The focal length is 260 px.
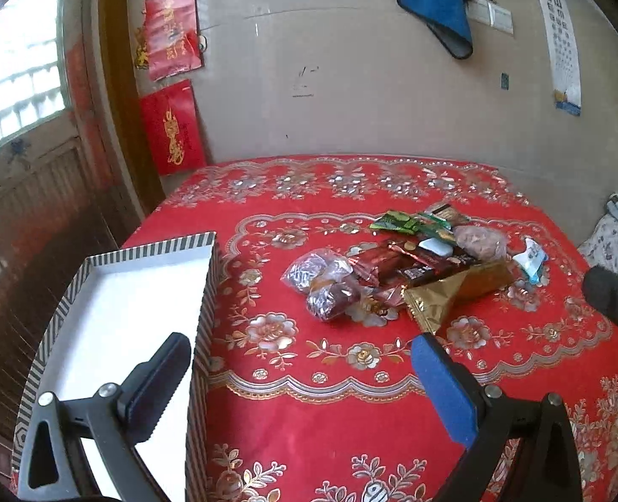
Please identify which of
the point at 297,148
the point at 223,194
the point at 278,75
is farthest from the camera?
the point at 297,148

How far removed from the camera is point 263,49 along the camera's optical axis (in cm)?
47.9

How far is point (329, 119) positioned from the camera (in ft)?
1.924

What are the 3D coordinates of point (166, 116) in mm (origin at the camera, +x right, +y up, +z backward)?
(-384, 375, -569)

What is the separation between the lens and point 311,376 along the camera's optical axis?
19.7cm

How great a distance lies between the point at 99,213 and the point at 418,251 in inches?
27.55

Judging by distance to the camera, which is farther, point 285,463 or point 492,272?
point 492,272

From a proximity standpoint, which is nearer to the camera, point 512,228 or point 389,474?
point 389,474

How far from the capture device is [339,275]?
0.797 feet

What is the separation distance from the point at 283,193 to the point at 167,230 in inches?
8.47

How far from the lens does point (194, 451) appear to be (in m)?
0.123

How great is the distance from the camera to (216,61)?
0.493 meters

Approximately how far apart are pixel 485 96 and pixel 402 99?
0.254 metres

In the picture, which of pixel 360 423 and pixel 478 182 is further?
pixel 478 182

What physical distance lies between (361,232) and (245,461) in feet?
0.997

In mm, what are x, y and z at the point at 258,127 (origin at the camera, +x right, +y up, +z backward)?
(-125, 316, -606)

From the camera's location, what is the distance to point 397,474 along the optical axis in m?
0.125

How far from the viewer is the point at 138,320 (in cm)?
24.1

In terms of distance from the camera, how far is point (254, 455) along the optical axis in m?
0.144

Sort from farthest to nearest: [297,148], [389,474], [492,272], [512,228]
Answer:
1. [297,148]
2. [512,228]
3. [492,272]
4. [389,474]

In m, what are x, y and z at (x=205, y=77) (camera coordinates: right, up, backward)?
(-0.259, 0.446, -0.519)

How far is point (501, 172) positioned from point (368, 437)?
722mm

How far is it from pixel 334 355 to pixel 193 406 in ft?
0.407
